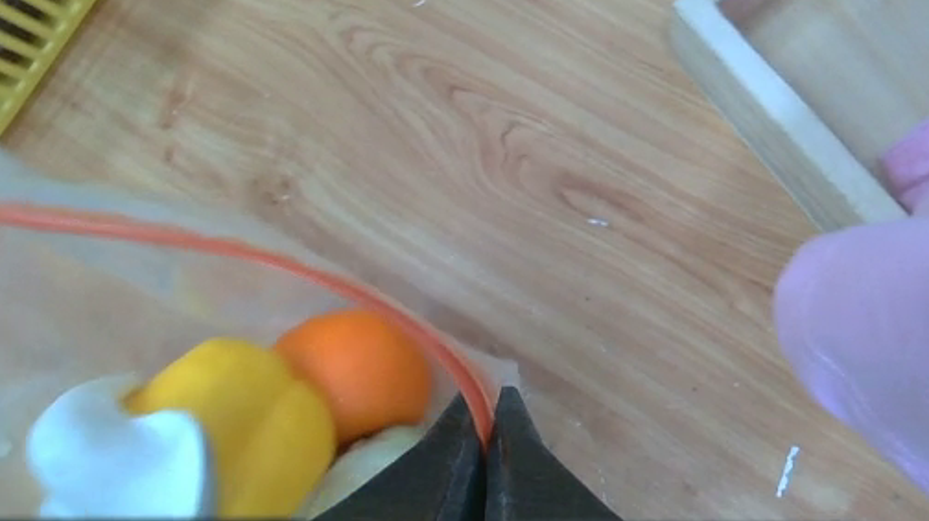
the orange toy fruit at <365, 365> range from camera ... 26.2cm
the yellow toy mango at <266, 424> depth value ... 22.9cm
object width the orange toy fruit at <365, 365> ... 4.1cm
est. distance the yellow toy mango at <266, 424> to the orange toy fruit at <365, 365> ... 4.4cm
